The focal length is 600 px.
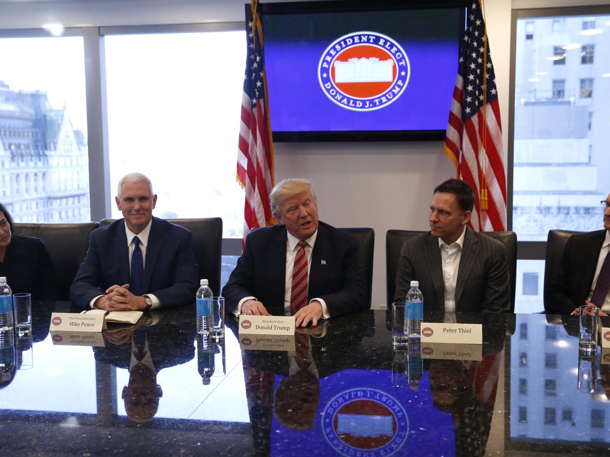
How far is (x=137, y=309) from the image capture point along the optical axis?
248cm

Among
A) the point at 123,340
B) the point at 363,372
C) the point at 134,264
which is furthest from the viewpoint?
the point at 134,264

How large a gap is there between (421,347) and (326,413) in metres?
0.64

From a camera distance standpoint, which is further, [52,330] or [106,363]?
[52,330]

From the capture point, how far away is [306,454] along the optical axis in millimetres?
1177

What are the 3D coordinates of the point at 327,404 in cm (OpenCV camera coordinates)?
(5, 42, 142)

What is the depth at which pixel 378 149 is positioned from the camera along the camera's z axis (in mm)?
4441

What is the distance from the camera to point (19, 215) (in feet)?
16.8

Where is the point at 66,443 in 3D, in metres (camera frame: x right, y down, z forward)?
(-0.49, 0.45, 1.25)

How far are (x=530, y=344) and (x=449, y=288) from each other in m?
0.81

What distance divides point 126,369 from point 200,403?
374 mm

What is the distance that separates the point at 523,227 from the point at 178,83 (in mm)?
2910

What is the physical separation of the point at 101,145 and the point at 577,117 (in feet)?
12.0

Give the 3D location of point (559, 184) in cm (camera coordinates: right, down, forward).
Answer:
(186, -32, 439)

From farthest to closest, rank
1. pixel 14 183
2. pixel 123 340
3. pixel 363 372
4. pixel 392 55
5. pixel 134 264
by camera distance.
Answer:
1. pixel 14 183
2. pixel 392 55
3. pixel 134 264
4. pixel 123 340
5. pixel 363 372

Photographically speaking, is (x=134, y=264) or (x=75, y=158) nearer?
(x=134, y=264)

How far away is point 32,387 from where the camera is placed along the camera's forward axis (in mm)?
1596

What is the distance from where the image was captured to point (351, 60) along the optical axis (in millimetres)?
4340

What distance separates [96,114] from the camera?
4.82 metres

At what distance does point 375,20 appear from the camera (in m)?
4.27

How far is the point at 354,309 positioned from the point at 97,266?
1278 millimetres

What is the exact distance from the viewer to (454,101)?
412 cm
